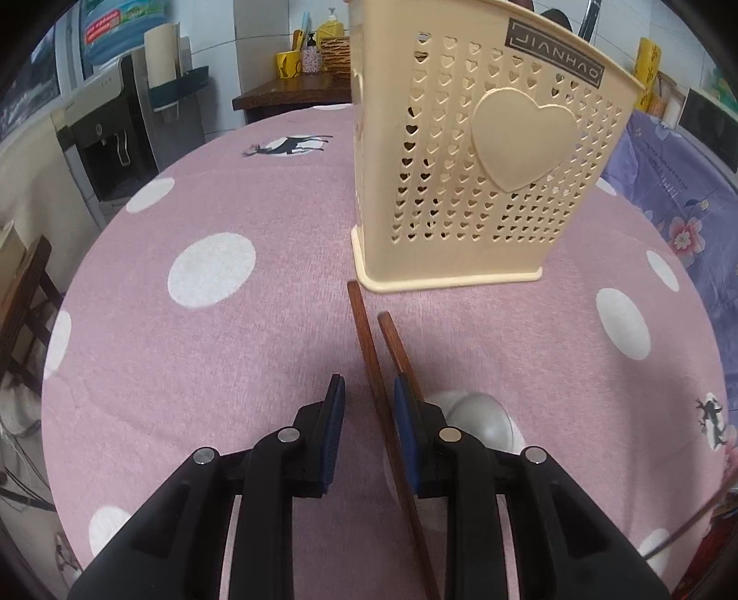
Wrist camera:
Give me the depth of the metal spoon at (479, 415). (Unit: cm) Digits only. 10.9
Give me the depth of the cream perforated utensil holder at (485, 161). (Unit: cm) Digits only. 9.8
Give me the depth of point (390, 489). (Unit: cm) Digits only. 10.2
Give me the depth of point (388, 136). (Unit: cm) Digits only. 8.8
